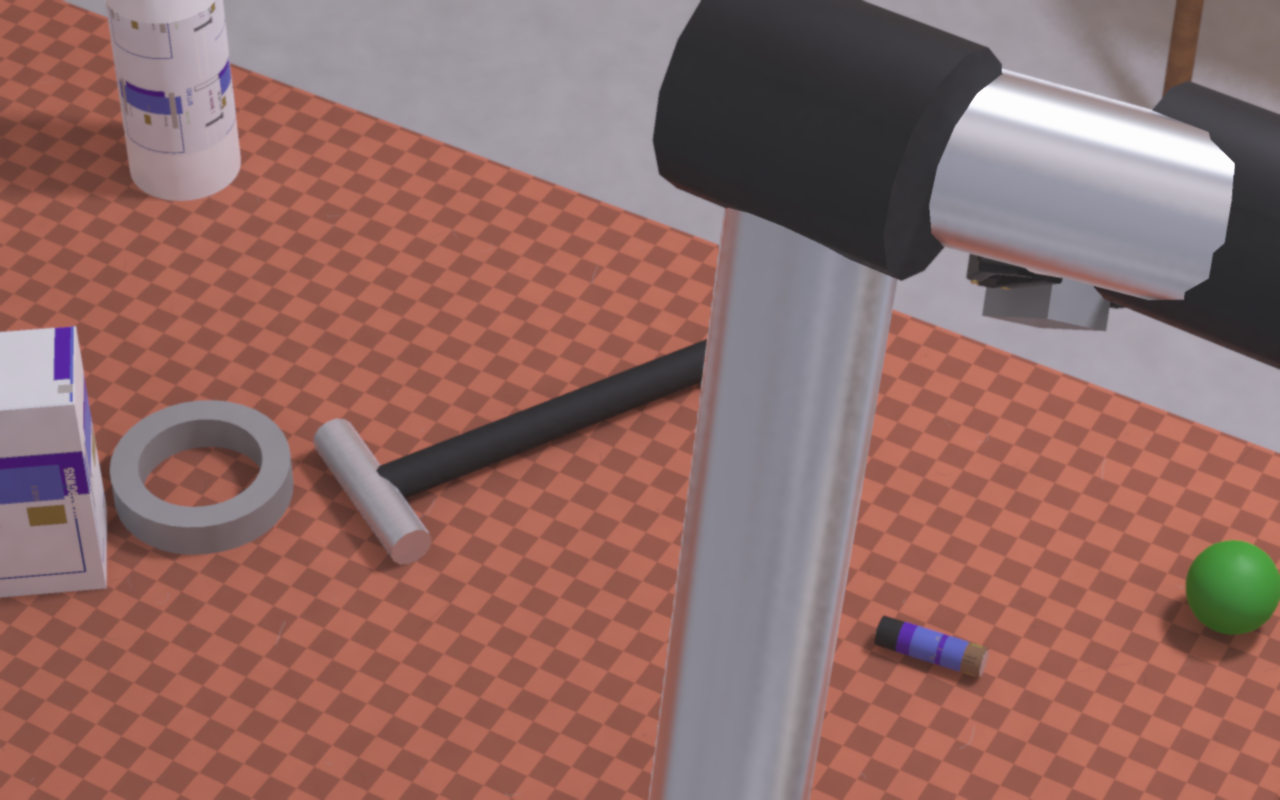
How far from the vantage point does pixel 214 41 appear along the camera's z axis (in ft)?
6.745

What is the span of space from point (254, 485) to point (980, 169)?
82.1 centimetres

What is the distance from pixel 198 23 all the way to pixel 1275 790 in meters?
0.843

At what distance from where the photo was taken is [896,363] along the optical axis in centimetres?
201.0

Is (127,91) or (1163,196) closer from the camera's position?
(1163,196)

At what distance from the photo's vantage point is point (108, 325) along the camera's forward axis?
2035 mm

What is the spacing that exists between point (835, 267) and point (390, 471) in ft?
2.464

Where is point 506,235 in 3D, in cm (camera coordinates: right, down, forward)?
(-9.0, -11.1, 210.0)

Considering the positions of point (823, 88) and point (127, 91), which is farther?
point (127, 91)

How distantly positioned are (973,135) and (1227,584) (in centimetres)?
70.1

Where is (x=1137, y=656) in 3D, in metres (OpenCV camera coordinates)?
(0.292, 0.150, 1.829)

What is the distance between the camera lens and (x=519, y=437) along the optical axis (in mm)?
1931

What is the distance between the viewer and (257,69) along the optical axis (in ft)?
11.243

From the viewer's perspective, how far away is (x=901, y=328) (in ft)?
6.672

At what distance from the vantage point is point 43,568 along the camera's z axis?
72.76 inches

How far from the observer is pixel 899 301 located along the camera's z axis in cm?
315.3
